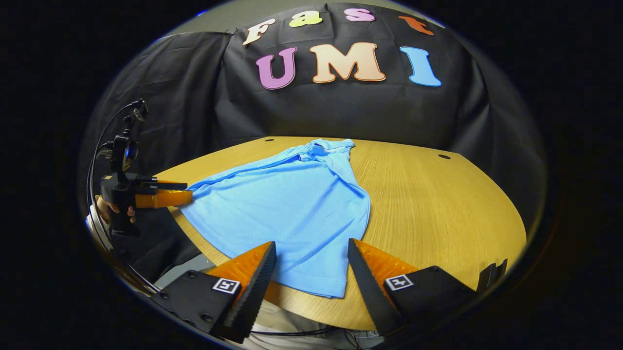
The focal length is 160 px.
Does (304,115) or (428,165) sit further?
(304,115)

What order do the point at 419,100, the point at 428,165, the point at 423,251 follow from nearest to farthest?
the point at 423,251, the point at 428,165, the point at 419,100

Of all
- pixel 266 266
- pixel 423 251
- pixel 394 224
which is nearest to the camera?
pixel 266 266

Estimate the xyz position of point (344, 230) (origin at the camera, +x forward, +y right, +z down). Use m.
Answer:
(0.176, 0.039, 0.071)

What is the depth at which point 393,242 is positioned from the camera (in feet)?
0.48

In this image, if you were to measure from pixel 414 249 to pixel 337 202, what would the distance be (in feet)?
0.46

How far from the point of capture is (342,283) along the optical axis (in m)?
0.11

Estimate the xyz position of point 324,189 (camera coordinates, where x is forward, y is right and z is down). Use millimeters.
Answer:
(274, 22, 20)

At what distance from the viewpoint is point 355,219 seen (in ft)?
0.63

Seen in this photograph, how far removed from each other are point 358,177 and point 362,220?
0.15m

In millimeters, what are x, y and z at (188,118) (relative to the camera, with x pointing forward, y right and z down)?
(624, -725, -403)

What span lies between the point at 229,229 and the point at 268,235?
58 mm

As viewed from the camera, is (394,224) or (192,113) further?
(192,113)

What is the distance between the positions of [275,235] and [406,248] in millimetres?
155

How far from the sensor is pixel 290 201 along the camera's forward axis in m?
0.25

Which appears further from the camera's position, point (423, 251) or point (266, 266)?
point (423, 251)

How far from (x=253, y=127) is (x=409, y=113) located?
90.5 cm

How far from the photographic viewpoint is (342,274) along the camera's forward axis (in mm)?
116

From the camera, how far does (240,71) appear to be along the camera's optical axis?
27.61 inches

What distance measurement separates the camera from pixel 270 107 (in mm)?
800

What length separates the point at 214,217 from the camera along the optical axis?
7.94 inches

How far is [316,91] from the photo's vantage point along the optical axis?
0.67 meters

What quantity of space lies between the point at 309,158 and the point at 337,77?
0.54 m
